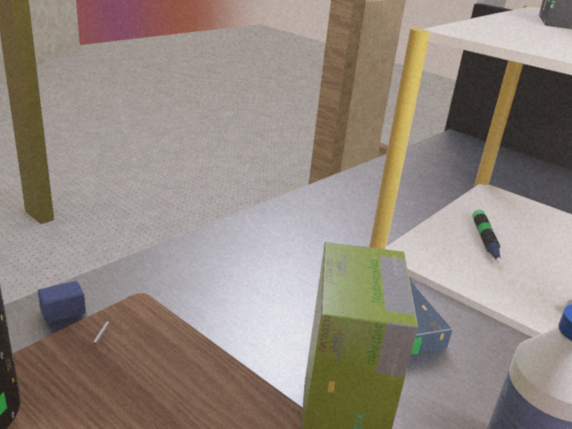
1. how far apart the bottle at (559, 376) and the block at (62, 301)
438 millimeters
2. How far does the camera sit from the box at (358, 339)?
387 millimeters
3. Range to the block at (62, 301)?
567 millimeters
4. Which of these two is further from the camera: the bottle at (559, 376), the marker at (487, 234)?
the marker
